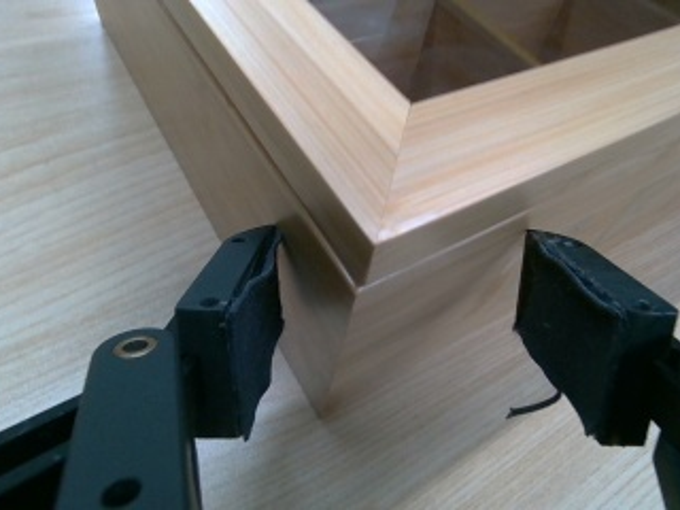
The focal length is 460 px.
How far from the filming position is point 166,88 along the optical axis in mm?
157

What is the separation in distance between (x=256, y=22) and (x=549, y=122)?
0.060 metres

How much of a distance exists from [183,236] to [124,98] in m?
0.083

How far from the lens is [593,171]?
0.092 meters

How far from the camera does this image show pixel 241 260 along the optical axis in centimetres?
8.2

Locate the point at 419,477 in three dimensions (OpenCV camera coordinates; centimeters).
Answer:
(2.3, 6.4, 13.1)

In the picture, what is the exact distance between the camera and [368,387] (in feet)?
0.450

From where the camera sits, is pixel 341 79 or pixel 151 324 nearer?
pixel 341 79

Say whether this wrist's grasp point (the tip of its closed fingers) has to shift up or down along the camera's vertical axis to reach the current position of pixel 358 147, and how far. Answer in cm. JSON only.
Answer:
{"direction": "up", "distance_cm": 2.5}

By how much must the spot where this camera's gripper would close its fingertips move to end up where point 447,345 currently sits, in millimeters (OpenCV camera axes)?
(22, 22, 38)

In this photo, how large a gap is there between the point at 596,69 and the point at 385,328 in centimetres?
7.3

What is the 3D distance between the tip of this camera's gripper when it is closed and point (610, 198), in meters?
0.061

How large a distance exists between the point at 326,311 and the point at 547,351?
43mm

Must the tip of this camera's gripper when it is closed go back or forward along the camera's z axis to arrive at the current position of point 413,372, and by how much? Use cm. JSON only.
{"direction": "forward", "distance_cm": 3.5}

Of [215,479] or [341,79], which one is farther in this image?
[215,479]

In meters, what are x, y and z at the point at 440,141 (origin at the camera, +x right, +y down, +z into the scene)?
(0.018, -0.020, 0.080)

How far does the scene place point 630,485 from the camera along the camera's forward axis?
5.33 inches

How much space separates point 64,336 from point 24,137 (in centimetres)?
9.4

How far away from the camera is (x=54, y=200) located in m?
0.171

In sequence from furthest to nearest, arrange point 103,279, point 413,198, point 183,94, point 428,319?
point 103,279, point 183,94, point 428,319, point 413,198

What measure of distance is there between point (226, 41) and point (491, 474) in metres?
0.132

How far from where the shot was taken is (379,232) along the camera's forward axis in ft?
0.222

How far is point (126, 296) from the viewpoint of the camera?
15.3 centimetres

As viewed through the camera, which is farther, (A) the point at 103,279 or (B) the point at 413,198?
(A) the point at 103,279

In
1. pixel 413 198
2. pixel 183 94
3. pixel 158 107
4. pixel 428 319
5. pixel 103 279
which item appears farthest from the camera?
pixel 158 107

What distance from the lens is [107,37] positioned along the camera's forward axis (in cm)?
23.1

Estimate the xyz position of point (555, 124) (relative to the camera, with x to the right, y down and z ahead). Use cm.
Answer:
(4.1, -2.5, 8.6)
